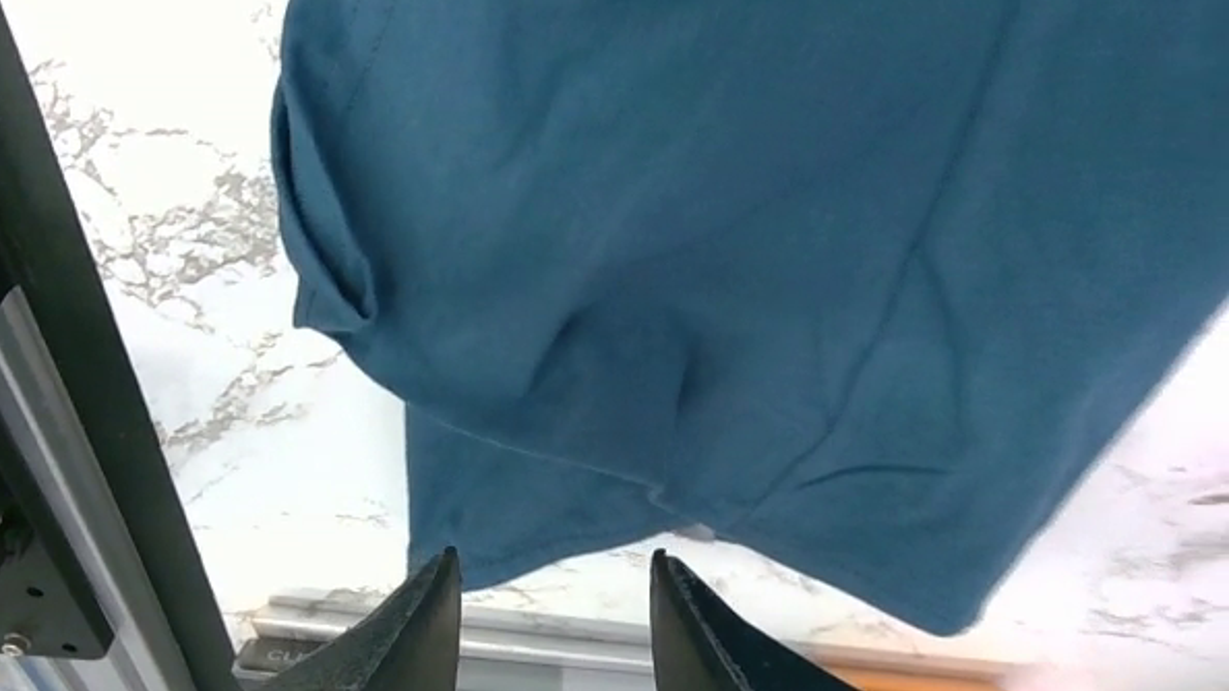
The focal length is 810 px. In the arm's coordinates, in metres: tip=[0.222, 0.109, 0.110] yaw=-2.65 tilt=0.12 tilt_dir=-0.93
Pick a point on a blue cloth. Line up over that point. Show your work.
Blue cloth: at (803, 261)
Going straight down, the gripper lands at: (560, 300)
Error right in the picture ~ 0.063 m
Error up in the picture ~ 0.013 m
Picture right, in the arm's axes = (cos(yaw), sin(yaw)) = (cos(-2.65), sin(-2.65)) = (-0.882, -0.472)
Picture up, in the arm's axes = (-sin(yaw), cos(yaw)) = (0.472, -0.882)
Move = error right * picture right + error up * picture up = 0.063 * (-0.882, -0.472) + 0.013 * (0.472, -0.882) = (-0.049, -0.041) m
New position = tip + move = (0.222, 0.109) + (-0.049, -0.041) = (0.173, 0.068) m
Distance to move = sqrt((-0.049)**2 + (-0.041)**2) = 0.064 m
Lined up to begin with (within 0.02 m)? 0.064 >= 0.02, so no
